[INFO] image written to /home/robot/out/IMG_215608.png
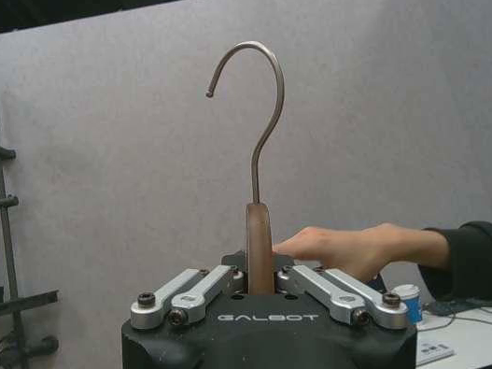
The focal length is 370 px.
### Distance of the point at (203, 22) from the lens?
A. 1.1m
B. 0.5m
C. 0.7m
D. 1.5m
D. 1.5m

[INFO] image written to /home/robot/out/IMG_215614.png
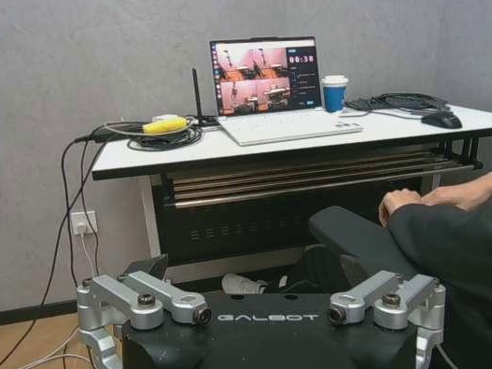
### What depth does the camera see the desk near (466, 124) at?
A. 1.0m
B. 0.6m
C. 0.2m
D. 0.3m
A. 1.0m

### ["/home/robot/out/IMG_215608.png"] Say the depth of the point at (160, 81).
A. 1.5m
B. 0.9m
A. 1.5m

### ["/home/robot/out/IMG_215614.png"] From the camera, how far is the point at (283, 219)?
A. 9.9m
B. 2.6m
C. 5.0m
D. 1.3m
D. 1.3m

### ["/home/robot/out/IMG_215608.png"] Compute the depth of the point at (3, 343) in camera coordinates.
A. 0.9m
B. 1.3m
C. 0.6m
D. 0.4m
B. 1.3m

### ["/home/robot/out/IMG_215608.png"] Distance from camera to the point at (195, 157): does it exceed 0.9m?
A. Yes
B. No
A. Yes

